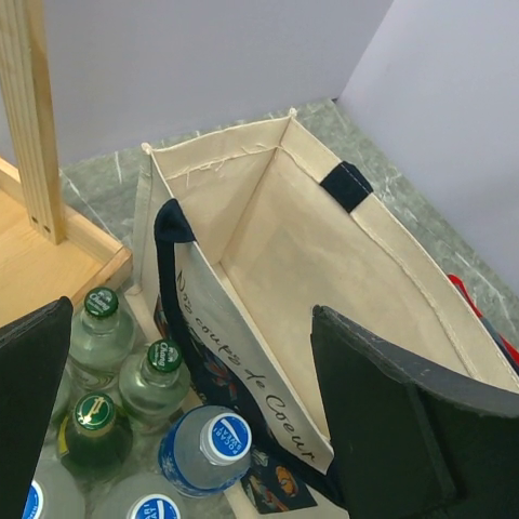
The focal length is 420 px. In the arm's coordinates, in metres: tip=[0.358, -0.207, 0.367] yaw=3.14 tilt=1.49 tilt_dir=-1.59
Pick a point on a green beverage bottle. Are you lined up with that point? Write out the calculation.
Green beverage bottle: at (102, 343)
Going straight down, the gripper lands at: (129, 454)
Offset right in the picture: about -0.036 m
Offset up in the picture: about 0.080 m
Picture right, in the arm's axes = (cos(yaw), sin(yaw)) = (cos(3.14), sin(3.14)) = (-1.000, 0.002)
Picture up, in the arm's axes = (-sin(yaw), cos(yaw)) = (-0.002, -1.000)
Move = offset right * picture right + offset up * picture up = -0.036 * (-1.000, 0.002) + 0.080 * (-0.002, -1.000) = (0.036, -0.080) m
Target = tip + move = (0.358, -0.207) + (0.036, -0.080) = (0.394, -0.287) m
Length of the move = sqrt(0.036^2 + (-0.080)^2) = 0.088 m
Lined up (within 0.02 m)? 0.088 >= 0.02, so no
